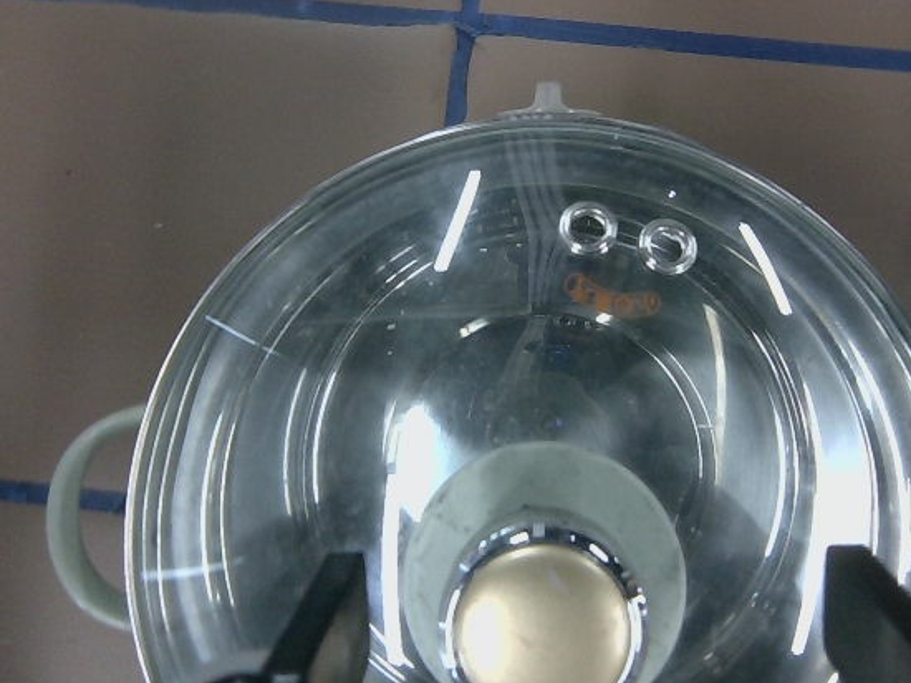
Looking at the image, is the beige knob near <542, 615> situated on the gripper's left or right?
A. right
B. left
B
